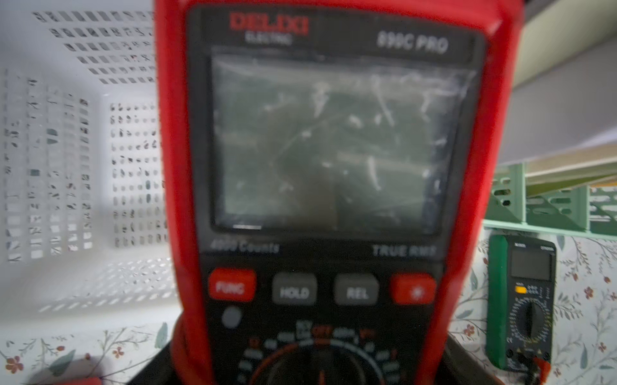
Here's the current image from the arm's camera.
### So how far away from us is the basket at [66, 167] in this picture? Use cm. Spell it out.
Twenty-two centimetres

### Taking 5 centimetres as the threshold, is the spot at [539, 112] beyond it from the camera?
Yep

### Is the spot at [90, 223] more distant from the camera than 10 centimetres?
Yep

